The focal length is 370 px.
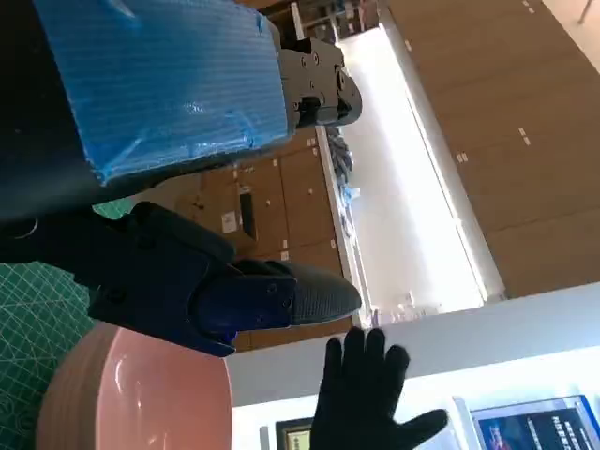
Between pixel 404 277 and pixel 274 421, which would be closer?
pixel 274 421

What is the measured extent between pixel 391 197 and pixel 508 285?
37.10 inches

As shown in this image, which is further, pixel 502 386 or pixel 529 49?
pixel 529 49

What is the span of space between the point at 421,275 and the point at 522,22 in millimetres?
1688

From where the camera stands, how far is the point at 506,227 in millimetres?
1714

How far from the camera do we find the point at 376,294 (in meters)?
2.132

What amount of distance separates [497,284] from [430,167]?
3.123ft

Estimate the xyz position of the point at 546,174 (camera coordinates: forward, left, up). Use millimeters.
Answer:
(1771, -1203, 256)

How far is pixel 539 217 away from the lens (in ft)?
5.543

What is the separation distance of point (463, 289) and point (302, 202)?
101.7cm

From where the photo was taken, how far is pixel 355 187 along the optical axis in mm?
2439

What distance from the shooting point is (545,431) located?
90.5cm

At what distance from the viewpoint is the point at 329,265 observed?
1912mm

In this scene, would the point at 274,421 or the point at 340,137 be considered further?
the point at 340,137

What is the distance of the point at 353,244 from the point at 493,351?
49.86 inches

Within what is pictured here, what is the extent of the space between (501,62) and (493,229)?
110.1 centimetres

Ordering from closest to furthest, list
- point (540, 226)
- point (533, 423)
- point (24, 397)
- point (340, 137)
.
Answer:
point (24, 397), point (533, 423), point (540, 226), point (340, 137)

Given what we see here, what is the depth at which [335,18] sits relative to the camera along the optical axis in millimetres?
3251

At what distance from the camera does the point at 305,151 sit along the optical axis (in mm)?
2305

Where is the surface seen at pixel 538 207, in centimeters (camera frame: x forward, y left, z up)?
(171.3, -112.7, 9.3)

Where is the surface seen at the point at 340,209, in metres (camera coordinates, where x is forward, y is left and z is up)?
(2.129, -0.243, 0.103)

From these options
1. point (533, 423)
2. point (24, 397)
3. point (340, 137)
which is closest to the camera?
point (24, 397)

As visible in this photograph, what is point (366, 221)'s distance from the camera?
233.6 cm
